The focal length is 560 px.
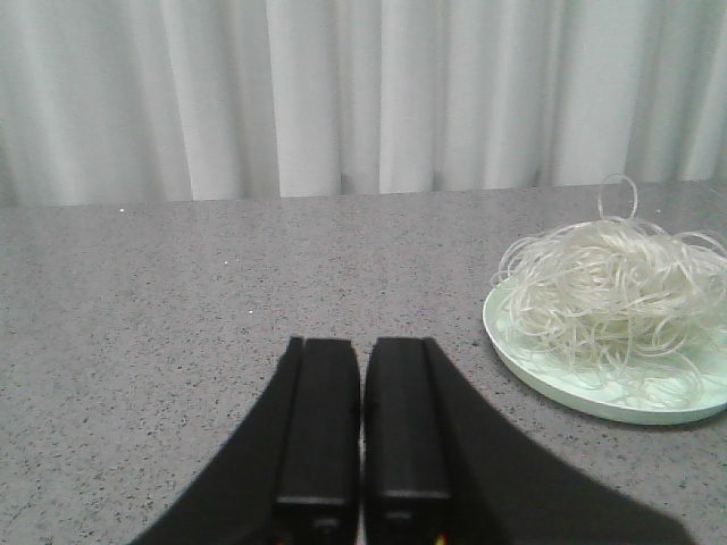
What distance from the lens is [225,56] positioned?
675 millimetres

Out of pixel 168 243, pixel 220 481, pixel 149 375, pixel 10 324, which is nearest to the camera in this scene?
pixel 220 481

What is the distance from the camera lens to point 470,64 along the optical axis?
2.261 feet

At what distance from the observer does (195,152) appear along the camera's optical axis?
70.5 centimetres

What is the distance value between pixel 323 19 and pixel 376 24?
0.208 ft

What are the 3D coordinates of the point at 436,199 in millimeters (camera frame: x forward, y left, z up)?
(707, -92, 61)

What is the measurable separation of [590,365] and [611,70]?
17.08 inches

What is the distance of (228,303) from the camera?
0.49 metres

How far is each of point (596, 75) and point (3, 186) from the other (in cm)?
77.5

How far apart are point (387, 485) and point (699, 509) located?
29.3cm

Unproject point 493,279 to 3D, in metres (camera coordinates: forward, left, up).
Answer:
(0.516, -0.120, -0.030)

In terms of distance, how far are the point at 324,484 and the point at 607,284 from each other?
34.3 cm

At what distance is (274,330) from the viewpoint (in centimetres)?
45.3

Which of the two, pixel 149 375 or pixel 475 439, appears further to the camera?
pixel 149 375

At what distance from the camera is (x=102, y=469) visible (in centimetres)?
32.9

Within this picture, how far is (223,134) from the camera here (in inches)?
27.81

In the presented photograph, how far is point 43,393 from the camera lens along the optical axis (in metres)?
0.39

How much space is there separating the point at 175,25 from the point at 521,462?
26.43 inches

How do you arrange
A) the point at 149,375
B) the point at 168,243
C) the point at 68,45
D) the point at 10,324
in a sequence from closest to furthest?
the point at 149,375, the point at 10,324, the point at 168,243, the point at 68,45

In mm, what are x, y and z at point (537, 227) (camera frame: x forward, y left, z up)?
(619, -192, 22)

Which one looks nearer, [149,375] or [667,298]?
[667,298]

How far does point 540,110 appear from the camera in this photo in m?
0.72

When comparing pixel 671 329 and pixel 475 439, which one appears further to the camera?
pixel 671 329
